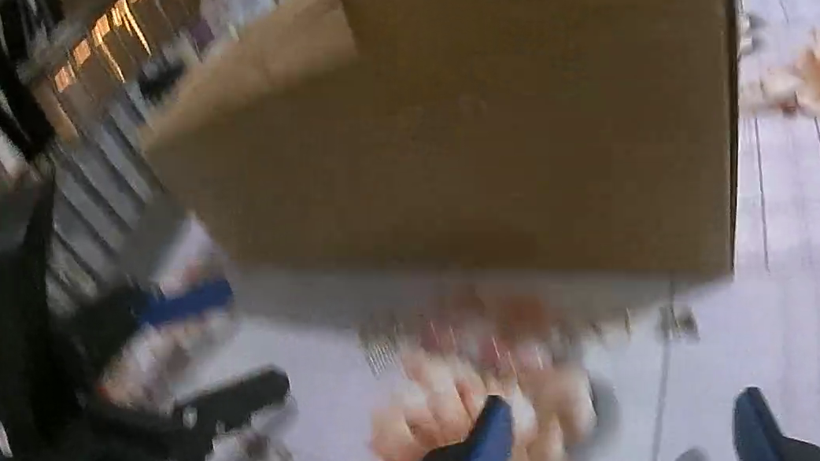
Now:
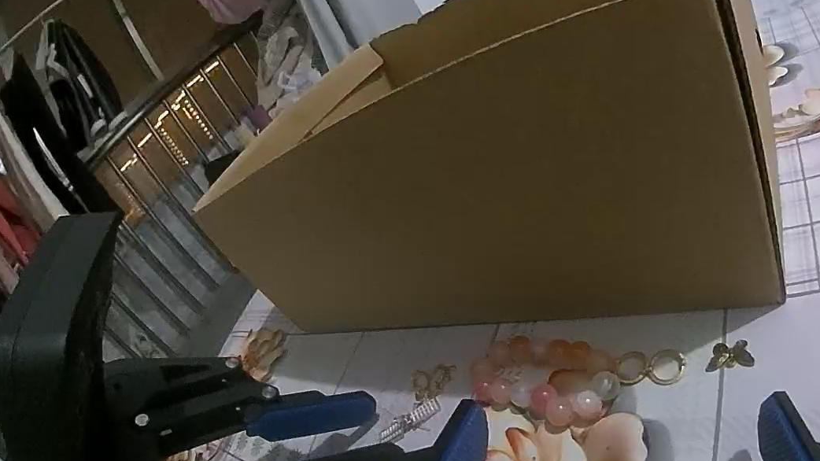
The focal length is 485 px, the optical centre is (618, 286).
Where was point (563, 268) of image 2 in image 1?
[521, 227]
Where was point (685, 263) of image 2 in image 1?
[643, 235]
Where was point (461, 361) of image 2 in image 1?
[409, 306]
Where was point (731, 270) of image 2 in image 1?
[686, 245]
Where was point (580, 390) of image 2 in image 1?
[530, 349]
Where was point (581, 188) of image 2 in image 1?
[554, 157]
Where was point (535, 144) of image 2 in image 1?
[515, 111]
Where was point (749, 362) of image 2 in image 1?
[695, 332]
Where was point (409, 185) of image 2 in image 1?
[376, 136]
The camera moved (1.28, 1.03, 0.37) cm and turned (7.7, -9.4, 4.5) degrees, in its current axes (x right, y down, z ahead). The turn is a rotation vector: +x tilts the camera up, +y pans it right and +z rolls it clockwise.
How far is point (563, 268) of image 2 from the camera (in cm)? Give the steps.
In image 1: (521, 227)
Lens distortion: small
With the camera's turn undone = (521, 227) rotated by (-7.7, 9.4, -4.5) degrees = (601, 298)
Disparity in x = 601 - 563 = 38 px
Pixels from centre = 601 - 618 = -17 px
Depth = (focal length × move right - pixels from centre × move ahead) / disparity = (485 × 1.28 - (-17) × 0.37) / 38 = (620.8 - (-6.29)) / 38 = 627.09 / 38 = 16.5 cm
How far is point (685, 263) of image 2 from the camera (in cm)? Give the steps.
In image 1: (643, 235)
Lens distortion: small
With the camera's turn undone = (643, 235) rotated by (-7.7, 9.4, -4.5) degrees = (722, 295)
Disparity in x = 722 - 685 = 37 px
Pixels from centre = 722 - 618 = 104 px
Depth = (focal length × move right - pixels from centre × move ahead) / disparity = (485 × 1.28 - 104 × 0.37) / 37 = (620.8 - 38.48) / 37 = 582.32 / 37 = 15.7 cm
